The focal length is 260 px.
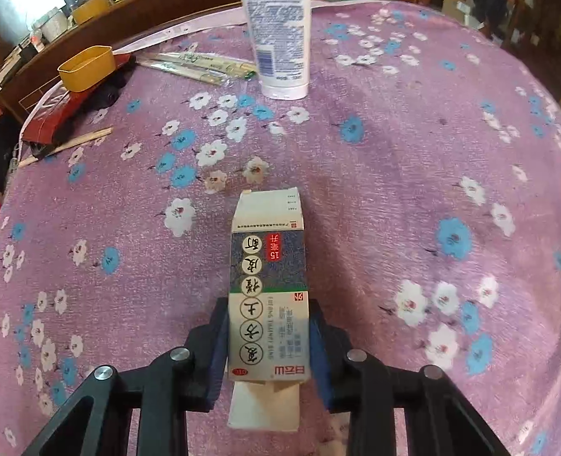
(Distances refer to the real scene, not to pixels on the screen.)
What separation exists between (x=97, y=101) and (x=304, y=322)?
33.8 cm

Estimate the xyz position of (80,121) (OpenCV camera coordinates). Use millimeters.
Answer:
(-254, -142, 237)

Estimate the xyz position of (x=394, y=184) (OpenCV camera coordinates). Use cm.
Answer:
(7.8, -3.0, 16.3)

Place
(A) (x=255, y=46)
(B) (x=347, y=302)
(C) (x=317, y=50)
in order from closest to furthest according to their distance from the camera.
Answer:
(B) (x=347, y=302), (A) (x=255, y=46), (C) (x=317, y=50)

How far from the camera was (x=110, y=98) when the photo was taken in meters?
0.24

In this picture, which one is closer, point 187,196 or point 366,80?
point 187,196

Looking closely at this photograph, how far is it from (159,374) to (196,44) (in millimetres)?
368

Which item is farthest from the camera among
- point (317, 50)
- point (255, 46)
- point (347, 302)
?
point (317, 50)

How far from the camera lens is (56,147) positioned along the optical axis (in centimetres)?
21.3

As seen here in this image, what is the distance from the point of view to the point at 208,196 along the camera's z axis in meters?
0.17

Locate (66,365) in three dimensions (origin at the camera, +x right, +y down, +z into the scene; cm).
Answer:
(-15.9, 10.2, 12.2)

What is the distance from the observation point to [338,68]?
0.23 m

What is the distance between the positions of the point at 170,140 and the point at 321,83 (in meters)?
0.15

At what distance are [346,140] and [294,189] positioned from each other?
0.07 meters

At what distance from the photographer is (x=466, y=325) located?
0.394 ft

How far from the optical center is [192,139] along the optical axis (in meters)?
0.20

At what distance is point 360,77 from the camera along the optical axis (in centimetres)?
21.9

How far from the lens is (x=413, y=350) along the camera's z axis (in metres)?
0.12

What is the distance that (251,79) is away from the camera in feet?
0.73

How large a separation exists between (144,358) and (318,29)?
16.11 inches

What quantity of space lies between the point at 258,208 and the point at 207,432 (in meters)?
0.13

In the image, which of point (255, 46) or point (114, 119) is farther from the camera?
point (114, 119)

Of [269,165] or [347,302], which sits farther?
[269,165]
